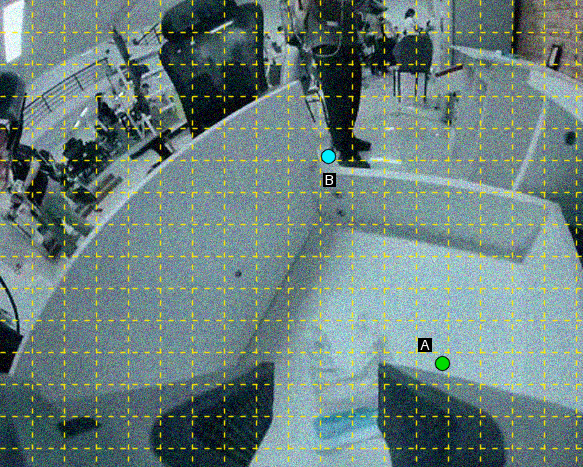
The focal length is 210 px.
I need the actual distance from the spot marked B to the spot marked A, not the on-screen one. about 166.4 centimetres
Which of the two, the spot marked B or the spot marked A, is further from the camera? the spot marked B
